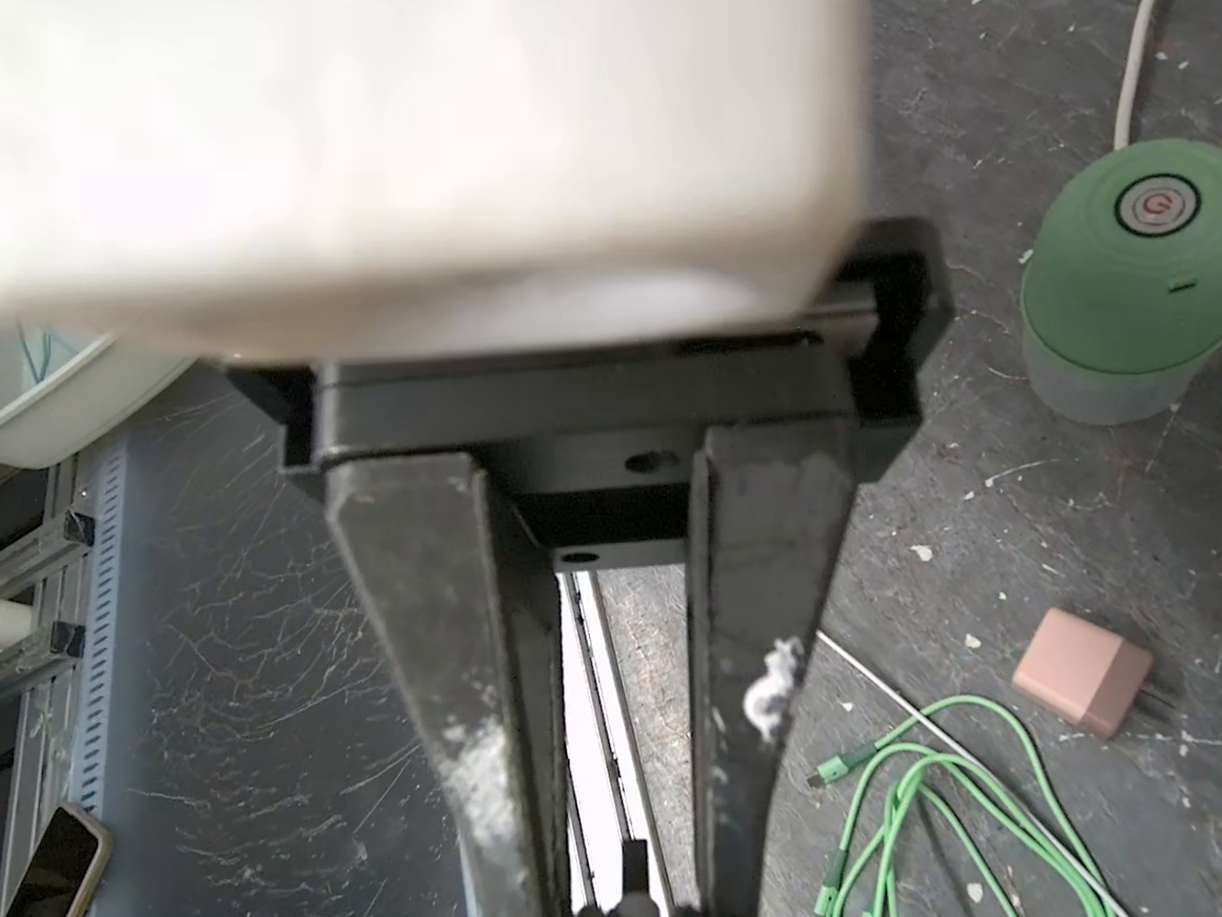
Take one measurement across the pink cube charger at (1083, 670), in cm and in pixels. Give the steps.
Physical span ~ 4.2 cm
Edges: (1060, 715), (1105, 629)
Span in pixels = sqrt((1105 - 1060)**2 + (715 - 629)**2) = 97 px
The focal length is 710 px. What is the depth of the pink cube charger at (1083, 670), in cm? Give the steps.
Distance = focal length * physical span / span in pixels = 710 * 4.2 / 97 = 30.7 cm
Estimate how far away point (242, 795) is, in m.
0.53
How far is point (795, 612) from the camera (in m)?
0.09
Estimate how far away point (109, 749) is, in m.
0.60
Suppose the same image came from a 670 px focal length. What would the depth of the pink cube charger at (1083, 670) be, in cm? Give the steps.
Distance = focal length * physical span / span in pixels = 670 * 4.2 / 97 = 29.0 cm
